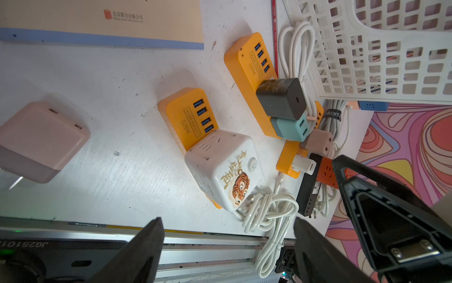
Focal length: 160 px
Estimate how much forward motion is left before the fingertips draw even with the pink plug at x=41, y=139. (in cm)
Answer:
4.1 centimeters more.
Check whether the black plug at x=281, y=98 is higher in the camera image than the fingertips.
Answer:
Yes.
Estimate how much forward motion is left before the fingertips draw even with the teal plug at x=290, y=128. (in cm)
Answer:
15.1 centimeters more.
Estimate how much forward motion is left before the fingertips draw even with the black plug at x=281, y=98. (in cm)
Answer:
13.5 centimeters more.
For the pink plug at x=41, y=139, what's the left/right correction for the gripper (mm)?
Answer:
About 137 millimeters left.
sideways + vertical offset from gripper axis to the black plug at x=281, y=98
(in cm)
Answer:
You'd move 6.8 centimeters right and 4.2 centimeters up.
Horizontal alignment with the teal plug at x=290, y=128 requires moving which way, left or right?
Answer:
My answer: right.
